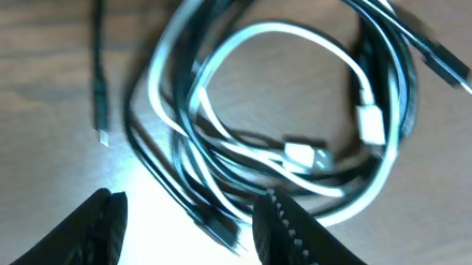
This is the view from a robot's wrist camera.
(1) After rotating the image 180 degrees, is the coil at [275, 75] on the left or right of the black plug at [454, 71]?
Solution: Right.
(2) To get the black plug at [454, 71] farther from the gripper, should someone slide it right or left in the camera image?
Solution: Right.
